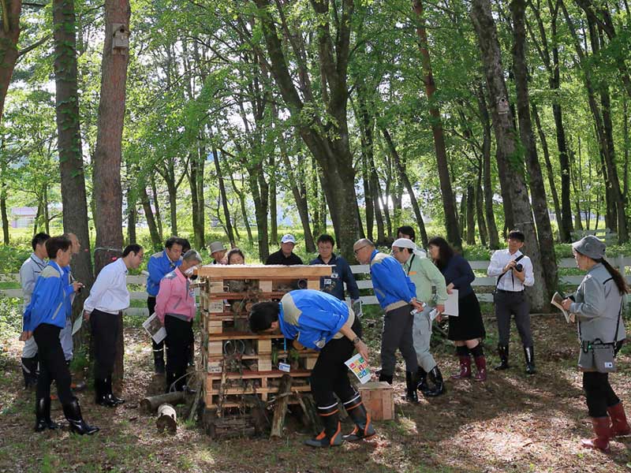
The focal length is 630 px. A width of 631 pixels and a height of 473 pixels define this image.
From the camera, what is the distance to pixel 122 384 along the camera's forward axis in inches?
334

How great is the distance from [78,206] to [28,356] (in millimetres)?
2235

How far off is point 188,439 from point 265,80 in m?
12.0

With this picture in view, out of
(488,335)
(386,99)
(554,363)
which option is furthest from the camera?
(386,99)

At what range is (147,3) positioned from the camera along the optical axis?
12.3m

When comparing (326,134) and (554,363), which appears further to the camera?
(326,134)

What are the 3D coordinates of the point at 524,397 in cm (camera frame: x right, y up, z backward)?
(269, -208, -818)

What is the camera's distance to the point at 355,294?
9.70 metres

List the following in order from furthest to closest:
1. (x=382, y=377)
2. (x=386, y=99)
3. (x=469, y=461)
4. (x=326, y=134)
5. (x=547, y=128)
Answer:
1. (x=547, y=128)
2. (x=386, y=99)
3. (x=326, y=134)
4. (x=382, y=377)
5. (x=469, y=461)

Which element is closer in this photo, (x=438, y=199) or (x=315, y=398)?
(x=315, y=398)

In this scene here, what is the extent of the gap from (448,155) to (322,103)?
21.1 meters

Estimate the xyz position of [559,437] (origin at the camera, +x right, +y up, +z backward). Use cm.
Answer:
(251, -207, -652)

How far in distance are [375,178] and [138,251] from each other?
24075 millimetres

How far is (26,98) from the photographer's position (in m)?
25.0

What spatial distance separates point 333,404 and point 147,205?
2523 centimetres

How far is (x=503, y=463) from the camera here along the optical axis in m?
5.84

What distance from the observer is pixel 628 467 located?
564 cm

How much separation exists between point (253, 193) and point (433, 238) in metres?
18.0

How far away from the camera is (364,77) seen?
1933 centimetres

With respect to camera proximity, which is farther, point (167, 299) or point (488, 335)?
point (488, 335)

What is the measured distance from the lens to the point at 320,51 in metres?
14.5

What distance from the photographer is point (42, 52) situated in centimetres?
1264

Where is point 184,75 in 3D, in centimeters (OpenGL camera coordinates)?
(-359, 441, -1733)
